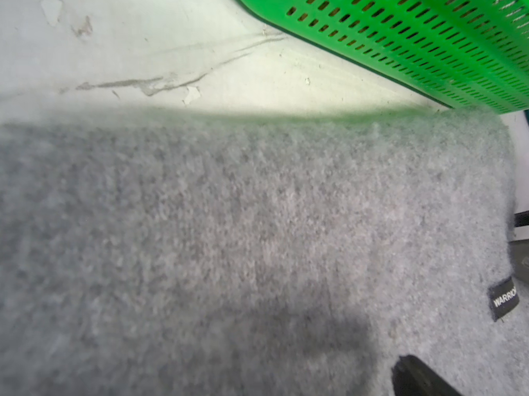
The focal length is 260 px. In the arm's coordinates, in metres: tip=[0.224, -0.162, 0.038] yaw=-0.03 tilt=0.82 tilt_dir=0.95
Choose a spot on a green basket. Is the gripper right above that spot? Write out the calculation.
Green basket: at (501, 49)
Where the gripper would land: (268, 365)
Offset right in the image ~ 0.130 m
Offset up in the image ~ 0.152 m
Image right, in the arm's axes = (cos(yaw), sin(yaw)) = (cos(-0.03), sin(-0.03)) = (1.000, -0.030)
Image up, in the arm's axes = (-sin(yaw), cos(yaw)) = (0.030, 1.000)
Move = offset right * image right + offset up * image up = 0.130 * (1.000, -0.030) + 0.152 * (0.030, 1.000) = (0.135, 0.148) m
Target = tip + move = (0.224, -0.162) + (0.135, 0.148) = (0.359, -0.014) m
Distance to move = sqrt(0.135**2 + 0.148**2) = 0.200 m
Lined up (within 0.02 m)? 0.200 >= 0.02, so no
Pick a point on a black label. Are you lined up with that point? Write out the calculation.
Black label: at (503, 296)
Where the gripper would land: (268, 365)
Offset right in the image ~ 0.179 m
Offset up in the image ~ 0.016 m
Image right, in the arm's axes = (cos(yaw), sin(yaw)) = (cos(-0.03), sin(-0.03)) = (1.000, -0.030)
Image up, in the arm's axes = (-sin(yaw), cos(yaw)) = (0.030, 1.000)
Move = offset right * image right + offset up * image up = 0.179 * (1.000, -0.030) + 0.016 * (0.030, 1.000) = (0.179, 0.011) m
Target = tip + move = (0.224, -0.162) + (0.179, 0.011) = (0.403, -0.151) m
Distance to move = sqrt(0.179**2 + 0.011**2) = 0.179 m
Lined up (within 0.02 m)? 0.179 >= 0.02, so no
